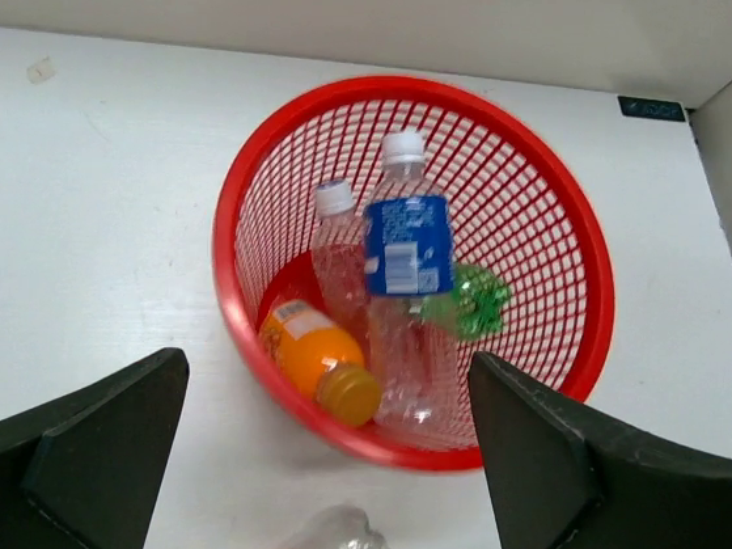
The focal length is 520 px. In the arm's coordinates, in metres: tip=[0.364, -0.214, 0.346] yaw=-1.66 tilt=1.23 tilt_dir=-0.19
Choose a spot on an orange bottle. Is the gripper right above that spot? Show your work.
Orange bottle: pixel (314, 358)
Where the gripper would land: (239, 440)
Error right in the image ≈ 0.045 m
Error up in the image ≈ 0.052 m
Image right, in the arm's axes = (cos(yaw), sin(yaw)) = (cos(-1.66), sin(-1.66)) = (-0.089, -0.996)
Image up, in the arm's axes = (-sin(yaw), cos(yaw)) = (0.996, -0.089)
Move = error right · image right + error up · image up = 0.045 · (-0.089, -0.996) + 0.052 · (0.996, -0.089) = (0.048, -0.049) m
New position = tip + move = (0.364, -0.214) + (0.048, -0.049) = (0.412, -0.263) m
Length of the move = √(0.048² + (-0.049)²) = 0.069 m
Lined up (within 0.02 m)? 0.069 ≥ 0.02, so no
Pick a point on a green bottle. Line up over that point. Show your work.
Green bottle: pixel (474, 299)
Where the gripper would land: (239, 440)
Error right in the image ≈ 0.175 m
Error up in the image ≈ 0.108 m
Image right, in the arm's axes = (cos(yaw), sin(yaw)) = (cos(-1.66), sin(-1.66)) = (-0.089, -0.996)
Image up, in the arm's axes = (-sin(yaw), cos(yaw)) = (0.996, -0.089)
Move = error right · image right + error up · image up = 0.175 · (-0.089, -0.996) + 0.108 · (0.996, -0.089) = (0.092, -0.184) m
New position = tip + move = (0.364, -0.214) + (0.092, -0.184) = (0.456, -0.398) m
Length of the move = √(0.092² + (-0.184)²) = 0.206 m
Lined up before the move (within 0.02 m)? 0.206 ≥ 0.02, so no
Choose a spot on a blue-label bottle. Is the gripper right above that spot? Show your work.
Blue-label bottle: pixel (406, 246)
Where the gripper would land: (239, 440)
Error right in the image ≈ 0.096 m
Error up in the image ≈ 0.123 m
Image right, in the arm's axes = (cos(yaw), sin(yaw)) = (cos(-1.66), sin(-1.66)) = (-0.089, -0.996)
Image up, in the arm's axes = (-sin(yaw), cos(yaw)) = (0.996, -0.089)
Move = error right · image right + error up · image up = 0.096 · (-0.089, -0.996) + 0.123 · (0.996, -0.089) = (0.114, -0.107) m
New position = tip + move = (0.364, -0.214) + (0.114, -0.107) = (0.478, -0.321) m
Length of the move = √(0.114² + (-0.107)²) = 0.156 m
Lined up (within 0.02 m)? 0.156 ≥ 0.02, so no
